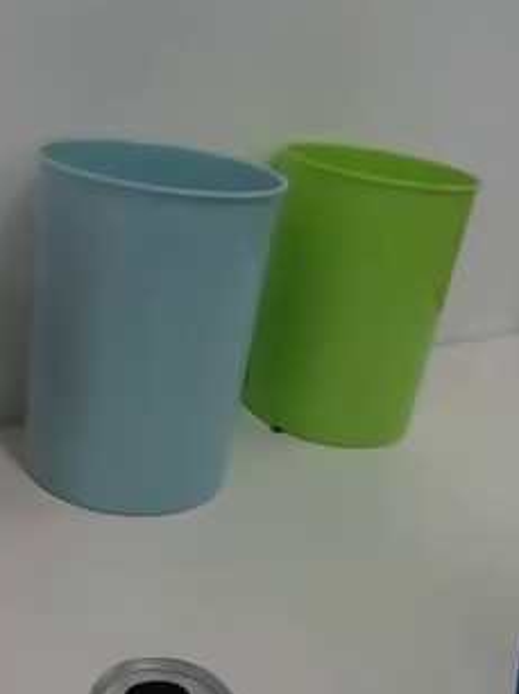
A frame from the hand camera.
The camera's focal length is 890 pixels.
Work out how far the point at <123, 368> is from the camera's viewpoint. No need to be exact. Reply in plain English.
In this image, the depth of the point at <123, 368> is roughly 22 inches.

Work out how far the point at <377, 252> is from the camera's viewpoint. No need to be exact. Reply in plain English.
In this image, the depth of the point at <377, 252> is roughly 28 inches.

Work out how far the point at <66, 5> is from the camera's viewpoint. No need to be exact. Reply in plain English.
In this image, the depth of the point at <66, 5> is roughly 24 inches.

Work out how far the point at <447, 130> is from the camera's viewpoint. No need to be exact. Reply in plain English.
In this image, the depth of the point at <447, 130> is roughly 35 inches.

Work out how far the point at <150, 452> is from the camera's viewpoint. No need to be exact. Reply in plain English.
In this image, the depth of the point at <150, 452> is roughly 23 inches.

